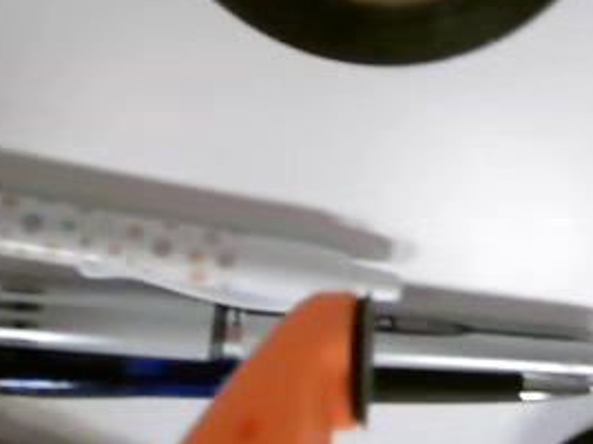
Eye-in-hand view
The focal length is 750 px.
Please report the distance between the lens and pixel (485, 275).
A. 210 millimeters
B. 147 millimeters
B. 147 millimeters
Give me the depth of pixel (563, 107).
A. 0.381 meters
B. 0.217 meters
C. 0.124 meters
C. 0.124 meters
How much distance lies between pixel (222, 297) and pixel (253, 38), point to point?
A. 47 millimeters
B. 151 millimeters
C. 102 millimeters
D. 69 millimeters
A. 47 millimeters
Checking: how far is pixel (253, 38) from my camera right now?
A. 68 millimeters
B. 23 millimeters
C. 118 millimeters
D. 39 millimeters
C. 118 millimeters
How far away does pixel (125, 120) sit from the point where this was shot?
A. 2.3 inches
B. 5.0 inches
B. 5.0 inches
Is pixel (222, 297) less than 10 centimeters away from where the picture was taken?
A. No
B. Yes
A. No
